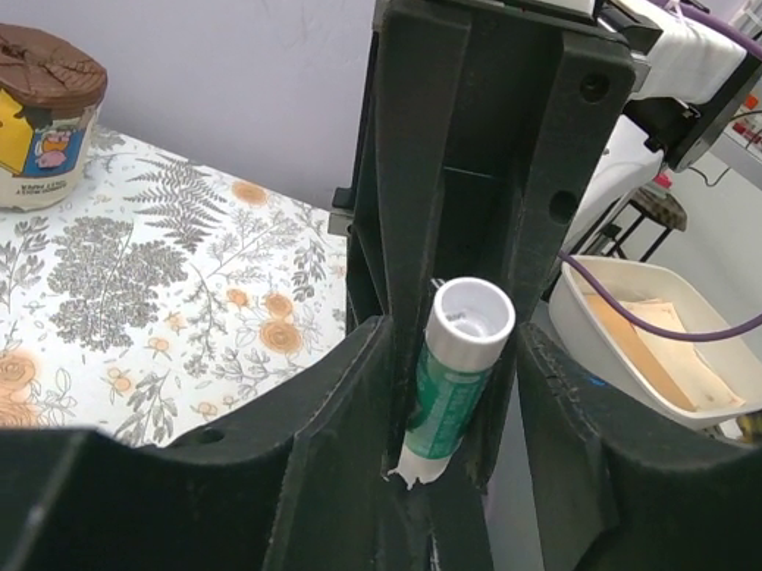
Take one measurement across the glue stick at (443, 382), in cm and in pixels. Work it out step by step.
Physical size: about 1.7 cm
Edges: (417, 375), (482, 392)
Size in the image = sqrt((482 - 417)^2 + (392 - 375)^2) = 67 px
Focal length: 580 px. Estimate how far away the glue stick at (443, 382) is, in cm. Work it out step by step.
Depth = focal length * physical size / size in the image = 580 * 1.7 / 67 = 14.7 cm
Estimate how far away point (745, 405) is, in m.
0.816
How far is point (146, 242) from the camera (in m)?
0.531
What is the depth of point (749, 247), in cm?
252.1
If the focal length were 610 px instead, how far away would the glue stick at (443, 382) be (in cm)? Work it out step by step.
Depth = focal length * physical size / size in the image = 610 * 1.7 / 67 = 15.5 cm
